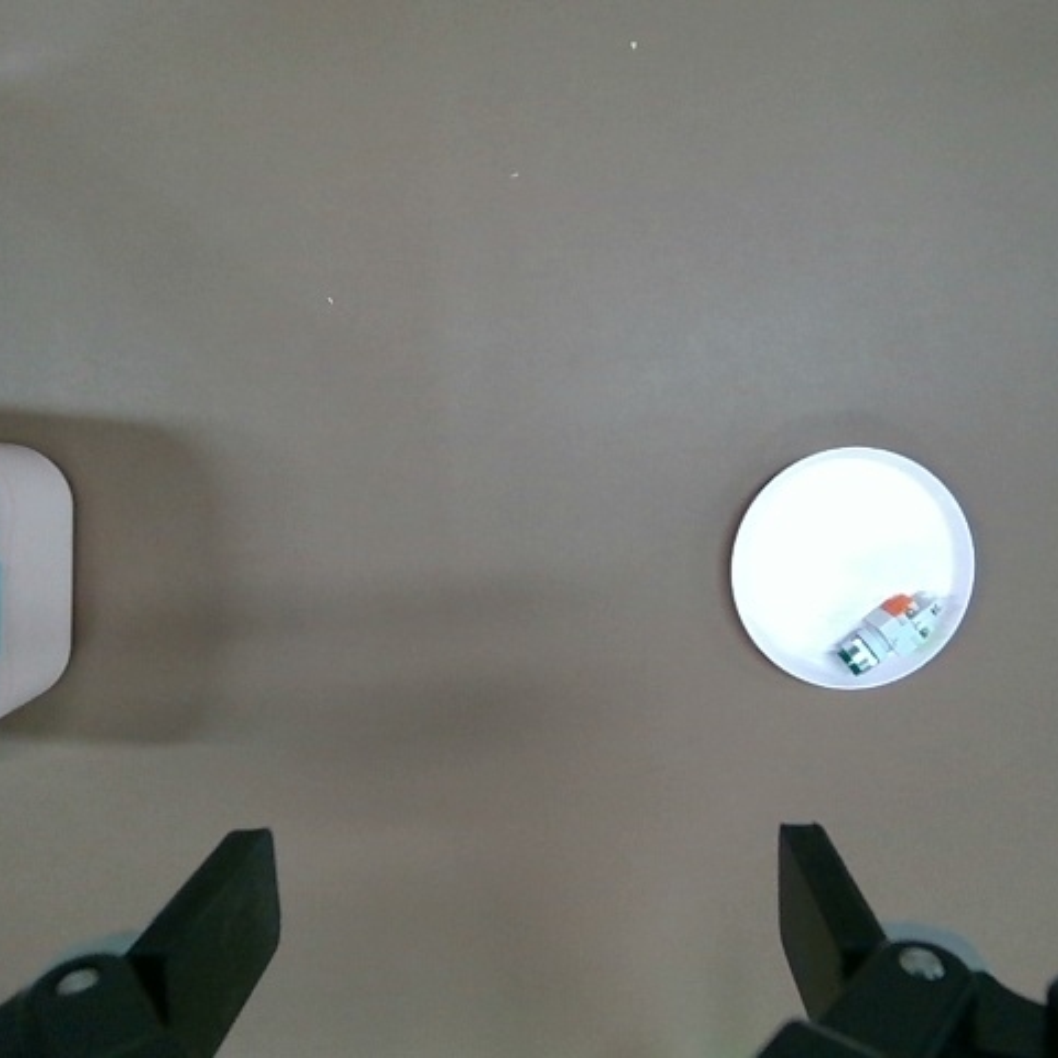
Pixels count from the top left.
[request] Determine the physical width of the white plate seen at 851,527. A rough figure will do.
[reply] 182 mm
